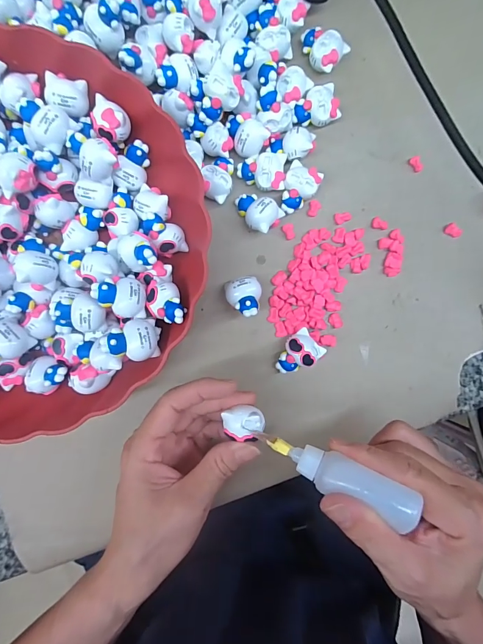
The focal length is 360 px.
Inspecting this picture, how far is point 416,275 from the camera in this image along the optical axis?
0.283m

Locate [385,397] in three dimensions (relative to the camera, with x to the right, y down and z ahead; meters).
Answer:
(0.112, 0.059, 0.280)

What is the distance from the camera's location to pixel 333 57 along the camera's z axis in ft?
0.857

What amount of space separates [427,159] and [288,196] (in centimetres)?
11.7

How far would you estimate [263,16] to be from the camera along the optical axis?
0.258 meters

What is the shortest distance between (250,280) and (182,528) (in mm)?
162

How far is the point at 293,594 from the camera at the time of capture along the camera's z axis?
260 mm

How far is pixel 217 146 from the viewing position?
10.04 inches

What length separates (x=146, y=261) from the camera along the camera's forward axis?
0.742 ft

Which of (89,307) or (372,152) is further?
(372,152)

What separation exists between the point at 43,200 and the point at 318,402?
0.241 metres

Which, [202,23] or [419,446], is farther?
[202,23]

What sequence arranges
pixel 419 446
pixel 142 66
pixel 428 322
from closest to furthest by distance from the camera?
1. pixel 419 446
2. pixel 142 66
3. pixel 428 322

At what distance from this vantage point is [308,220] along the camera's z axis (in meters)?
0.279

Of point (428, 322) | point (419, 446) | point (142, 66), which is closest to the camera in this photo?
point (419, 446)

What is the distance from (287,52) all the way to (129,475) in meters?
0.313

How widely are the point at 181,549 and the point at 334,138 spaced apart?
30.4 centimetres

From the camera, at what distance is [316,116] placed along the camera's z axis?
0.266 m

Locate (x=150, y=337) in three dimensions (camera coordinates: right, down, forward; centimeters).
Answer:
(-5.7, 1.0, 22.7)

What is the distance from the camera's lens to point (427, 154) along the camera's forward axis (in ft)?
0.921

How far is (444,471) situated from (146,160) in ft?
0.890

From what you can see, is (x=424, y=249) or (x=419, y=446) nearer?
(x=419, y=446)

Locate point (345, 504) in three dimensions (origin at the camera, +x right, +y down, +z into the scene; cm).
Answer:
(5.2, 9.2, 18.1)
